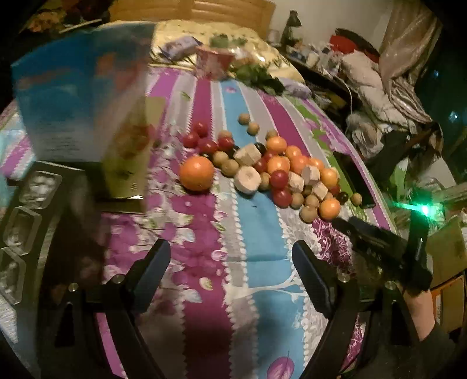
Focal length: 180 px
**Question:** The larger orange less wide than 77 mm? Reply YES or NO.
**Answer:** YES

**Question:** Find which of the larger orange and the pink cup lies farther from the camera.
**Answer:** the pink cup

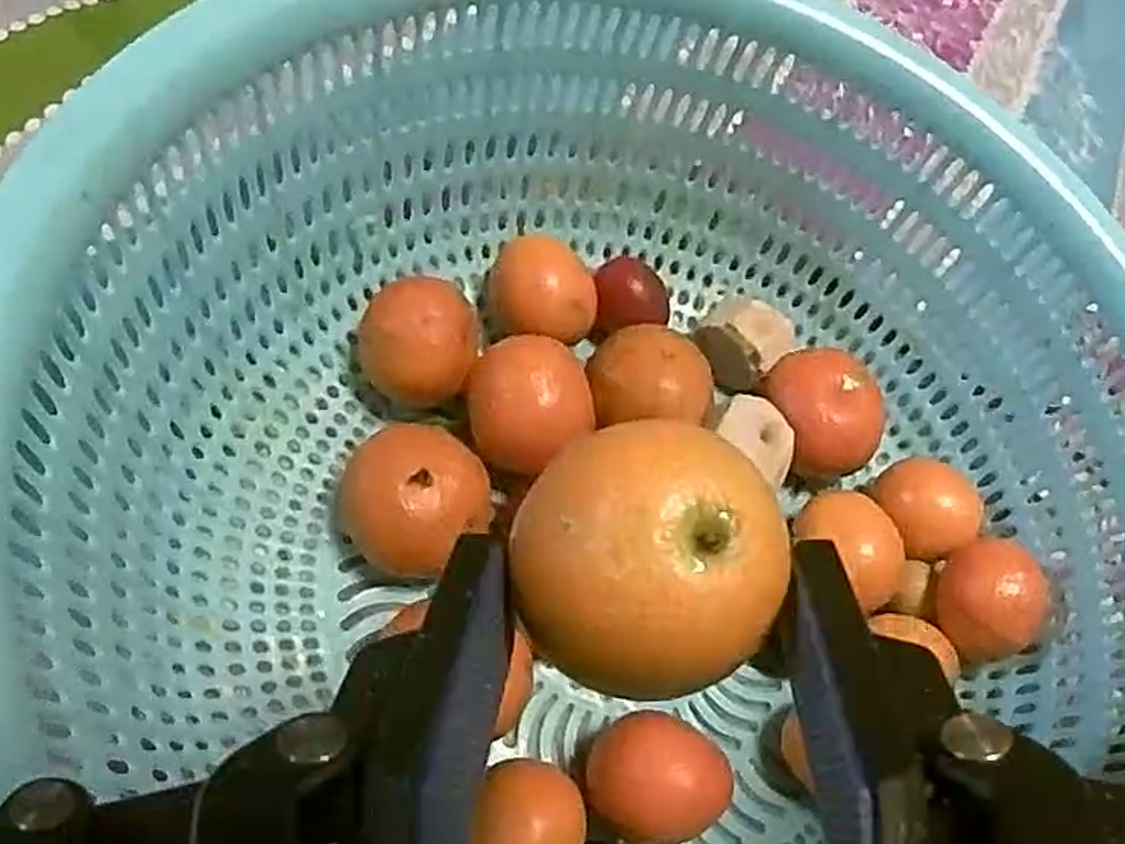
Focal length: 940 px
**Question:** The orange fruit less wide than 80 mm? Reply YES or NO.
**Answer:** YES

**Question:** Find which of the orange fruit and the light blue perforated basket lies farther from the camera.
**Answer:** the light blue perforated basket

